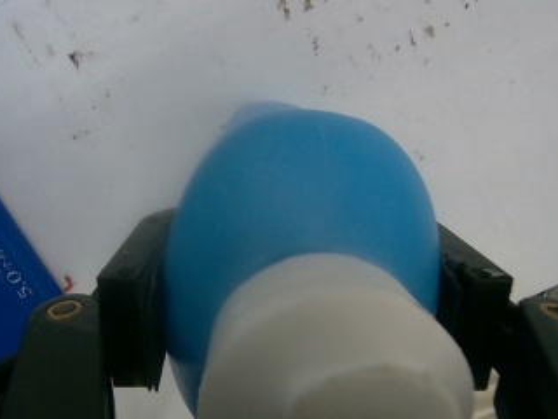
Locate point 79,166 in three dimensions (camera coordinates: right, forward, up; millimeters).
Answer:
(-118, 214, 25)

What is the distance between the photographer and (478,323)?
80mm

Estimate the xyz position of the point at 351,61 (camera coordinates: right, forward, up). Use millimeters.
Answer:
(40, 214, 82)

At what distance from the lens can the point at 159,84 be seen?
0.21 meters

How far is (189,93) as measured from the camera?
210mm

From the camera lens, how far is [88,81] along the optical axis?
203mm

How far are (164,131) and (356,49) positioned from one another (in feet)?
0.38

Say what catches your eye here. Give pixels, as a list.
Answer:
- white cap [332,348]
- bottle [297,201]

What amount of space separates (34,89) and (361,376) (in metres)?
0.23

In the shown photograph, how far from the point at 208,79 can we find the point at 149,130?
0.04 metres

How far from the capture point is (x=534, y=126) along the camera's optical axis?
0.765ft

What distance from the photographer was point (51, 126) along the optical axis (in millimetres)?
206

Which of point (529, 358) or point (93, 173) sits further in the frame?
point (93, 173)

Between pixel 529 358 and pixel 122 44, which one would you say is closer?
pixel 529 358

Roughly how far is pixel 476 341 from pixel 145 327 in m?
0.07

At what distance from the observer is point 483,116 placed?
0.752ft

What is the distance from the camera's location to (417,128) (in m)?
0.23

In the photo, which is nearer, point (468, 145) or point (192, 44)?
point (192, 44)
